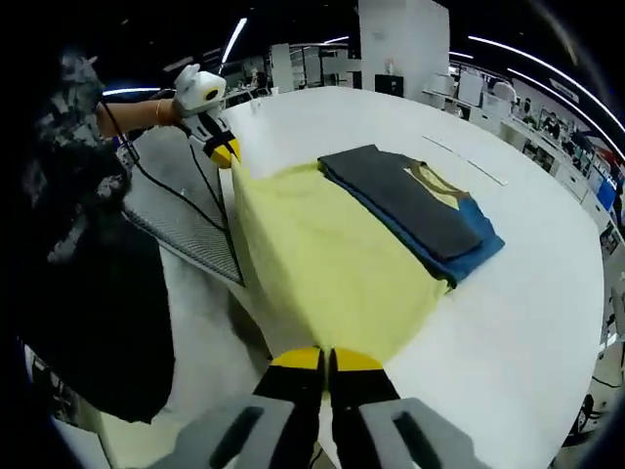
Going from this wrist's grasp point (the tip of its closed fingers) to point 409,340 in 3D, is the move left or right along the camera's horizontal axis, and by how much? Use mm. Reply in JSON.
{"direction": "right", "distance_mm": 68}

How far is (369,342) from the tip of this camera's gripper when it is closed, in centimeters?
5.2

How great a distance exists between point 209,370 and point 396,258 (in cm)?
24.6

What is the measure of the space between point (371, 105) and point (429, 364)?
3.345 ft

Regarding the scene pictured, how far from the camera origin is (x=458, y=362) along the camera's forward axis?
5.67 inches

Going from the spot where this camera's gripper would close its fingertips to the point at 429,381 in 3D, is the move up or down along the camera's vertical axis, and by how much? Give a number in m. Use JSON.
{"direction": "down", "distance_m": 0.061}

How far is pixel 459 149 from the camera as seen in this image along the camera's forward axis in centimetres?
44.1

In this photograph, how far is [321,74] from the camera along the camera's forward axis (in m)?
4.598

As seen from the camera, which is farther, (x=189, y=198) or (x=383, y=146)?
(x=383, y=146)

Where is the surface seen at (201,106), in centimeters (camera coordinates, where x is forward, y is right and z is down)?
(22.1, -19.3, -22.9)

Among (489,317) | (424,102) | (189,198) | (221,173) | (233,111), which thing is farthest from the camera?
(424,102)

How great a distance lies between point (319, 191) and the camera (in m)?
0.320

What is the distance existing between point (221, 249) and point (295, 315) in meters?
0.174

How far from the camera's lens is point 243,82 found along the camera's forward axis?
3.904m

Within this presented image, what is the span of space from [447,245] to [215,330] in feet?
0.990

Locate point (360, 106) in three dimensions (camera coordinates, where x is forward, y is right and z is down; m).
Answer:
(0.760, 0.167, -0.662)

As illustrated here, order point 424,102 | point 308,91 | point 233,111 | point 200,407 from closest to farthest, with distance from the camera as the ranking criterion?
point 200,407 < point 233,111 < point 308,91 < point 424,102

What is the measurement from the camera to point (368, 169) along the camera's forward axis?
1.145ft

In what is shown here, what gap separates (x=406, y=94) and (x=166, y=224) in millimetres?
3031

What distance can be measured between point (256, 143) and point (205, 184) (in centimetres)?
24.8

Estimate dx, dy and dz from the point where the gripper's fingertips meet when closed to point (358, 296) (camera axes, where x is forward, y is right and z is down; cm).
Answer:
(6.5, 2.2, -1.2)

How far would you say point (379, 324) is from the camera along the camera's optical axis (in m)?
0.177

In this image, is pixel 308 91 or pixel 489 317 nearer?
pixel 489 317

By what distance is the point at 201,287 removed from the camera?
0.223m

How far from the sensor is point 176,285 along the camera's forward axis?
188mm

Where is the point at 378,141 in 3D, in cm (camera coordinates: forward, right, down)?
(46.0, 13.8, -28.1)

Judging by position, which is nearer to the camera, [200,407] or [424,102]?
[200,407]
